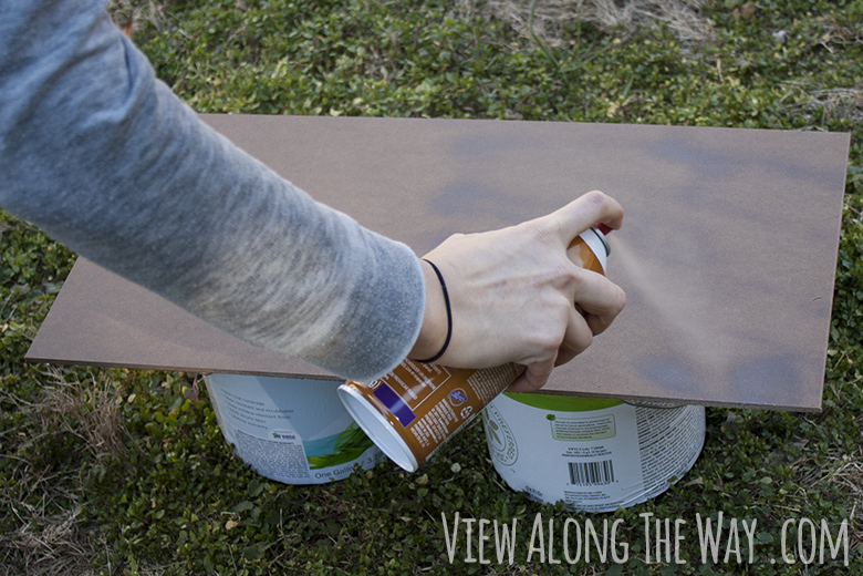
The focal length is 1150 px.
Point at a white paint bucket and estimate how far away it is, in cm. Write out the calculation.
Pixel: (591, 448)
Opposite edges: (489, 443), (699, 452)
Span in the image = sqrt((699 - 489)^2 + (452 - 443)^2) = 210 px
Actual span ≈ 17.1 cm
Depth = focal length * actual span / span in the image = 1150 * 17.1 / 210 = 93.6 cm
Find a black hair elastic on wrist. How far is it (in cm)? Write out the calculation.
Pixel: (448, 315)
Opposite edges: (434, 263), (439, 357)
Span in the image = sqrt((439 - 434)^2 + (357 - 263)^2) = 94 px
Actual span ≈ 5.4 cm
Depth = focal length * actual span / span in the image = 1150 * 5.4 / 94 = 66.1 cm
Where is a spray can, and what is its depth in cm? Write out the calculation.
Pixel: (440, 390)
Opposite edges: (374, 441), (609, 253)
Span in the image = sqrt((609 - 374)^2 + (441 - 253)^2) = 301 px
Actual span ≈ 18.8 cm
Depth = focal length * actual span / span in the image = 1150 * 18.8 / 301 = 71.8 cm
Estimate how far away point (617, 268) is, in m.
0.858
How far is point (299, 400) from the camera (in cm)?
94.7
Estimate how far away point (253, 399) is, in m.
0.949
